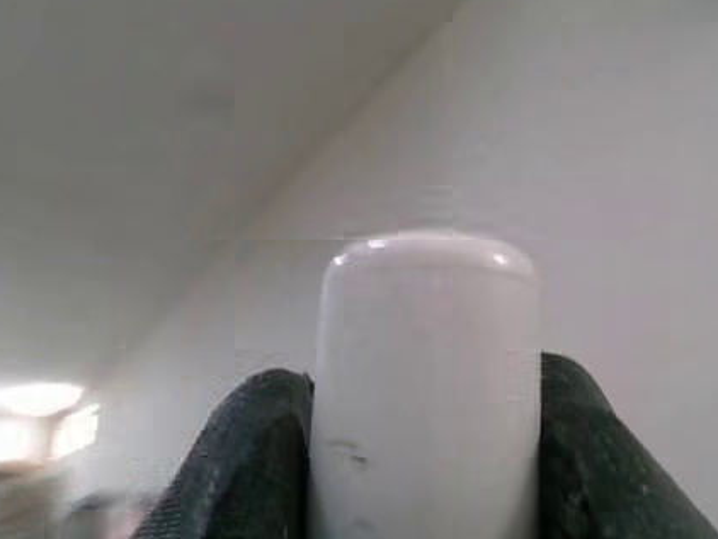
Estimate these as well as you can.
camera to the spot at x=415, y=510 distance pls
Report lengths in inches. Return JSON. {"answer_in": 2.6}
Need depth of the spot at x=429, y=337 from the camera. Report lengths in inches. Return JSON. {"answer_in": 2.8}
How far is the spot at x=485, y=531 to the spot at x=415, y=510, in inches? Return JSON. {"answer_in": 0.3}
Guess how far the spot at x=354, y=456 is from the lens. Report lengths in inches. Return JSON. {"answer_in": 2.8}
how far away is the spot at x=383, y=415 from the camera in this shot
Report lengths in inches. Return JSON. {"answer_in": 2.8}
From this vantage point, how far off is the spot at x=351, y=431, in inches? Return JSON. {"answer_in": 2.8}
What is the distance between the camera and the spot at x=485, y=531, in inches? Return JSON. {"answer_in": 2.6}
How far from the camera would you say the spot at x=451, y=385 is, in inches? Return JSON. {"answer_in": 2.8}
